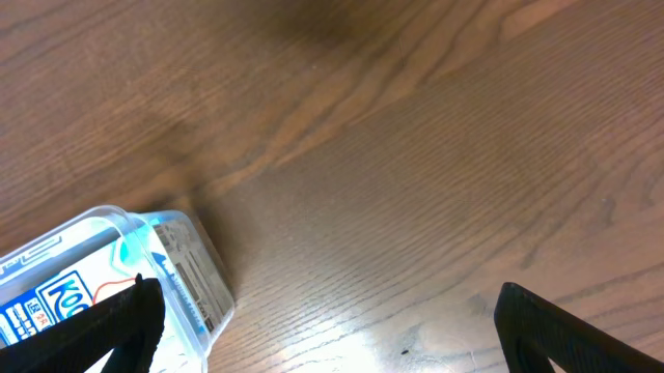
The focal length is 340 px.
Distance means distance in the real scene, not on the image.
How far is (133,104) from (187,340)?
0.214 m

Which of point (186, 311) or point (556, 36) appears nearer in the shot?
point (186, 311)

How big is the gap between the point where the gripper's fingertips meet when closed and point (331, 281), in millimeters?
209

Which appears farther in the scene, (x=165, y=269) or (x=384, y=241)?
(x=384, y=241)

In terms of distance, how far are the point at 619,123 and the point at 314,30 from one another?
0.883ft

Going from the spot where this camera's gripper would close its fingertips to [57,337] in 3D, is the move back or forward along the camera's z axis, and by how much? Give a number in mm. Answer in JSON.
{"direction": "back", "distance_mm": 33}

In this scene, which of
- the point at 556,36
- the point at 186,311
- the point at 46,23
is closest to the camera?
the point at 186,311

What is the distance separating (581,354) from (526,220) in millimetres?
252

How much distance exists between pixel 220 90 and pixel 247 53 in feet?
0.134

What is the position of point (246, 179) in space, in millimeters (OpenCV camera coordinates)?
(-74, -5, 300)

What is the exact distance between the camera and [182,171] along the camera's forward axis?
30.4cm

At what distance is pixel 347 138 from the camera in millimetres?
293

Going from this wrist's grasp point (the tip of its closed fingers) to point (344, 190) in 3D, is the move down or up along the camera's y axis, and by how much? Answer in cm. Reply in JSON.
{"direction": "up", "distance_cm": 3.1}

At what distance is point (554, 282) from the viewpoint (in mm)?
285

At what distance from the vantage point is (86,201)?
0.310 meters

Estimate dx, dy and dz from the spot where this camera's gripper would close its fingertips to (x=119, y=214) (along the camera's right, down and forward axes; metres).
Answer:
(-0.143, -0.014, 0.135)

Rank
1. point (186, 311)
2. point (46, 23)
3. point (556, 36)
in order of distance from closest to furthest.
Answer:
point (186, 311) → point (556, 36) → point (46, 23)

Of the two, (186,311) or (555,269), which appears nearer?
(186,311)

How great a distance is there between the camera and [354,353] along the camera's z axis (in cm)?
29.8

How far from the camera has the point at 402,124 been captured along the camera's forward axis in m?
0.290

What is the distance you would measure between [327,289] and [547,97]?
0.820ft

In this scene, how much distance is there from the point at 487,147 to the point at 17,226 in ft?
1.429

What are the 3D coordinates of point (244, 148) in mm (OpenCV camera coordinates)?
(-75, -33, 299)

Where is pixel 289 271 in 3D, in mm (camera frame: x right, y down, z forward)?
(-35, 77, 300)

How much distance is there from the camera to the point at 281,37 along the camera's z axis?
0.295m

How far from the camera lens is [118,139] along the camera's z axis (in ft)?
1.005

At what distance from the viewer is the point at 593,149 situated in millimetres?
280
